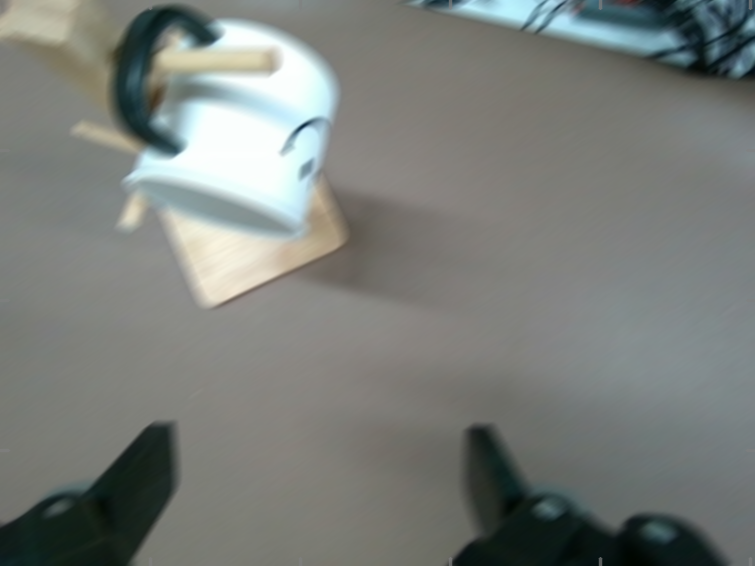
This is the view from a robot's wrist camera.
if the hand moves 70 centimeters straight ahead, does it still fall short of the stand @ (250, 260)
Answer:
no
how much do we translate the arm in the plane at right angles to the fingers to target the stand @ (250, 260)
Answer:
9.3 centimeters left and 3.7 centimeters up
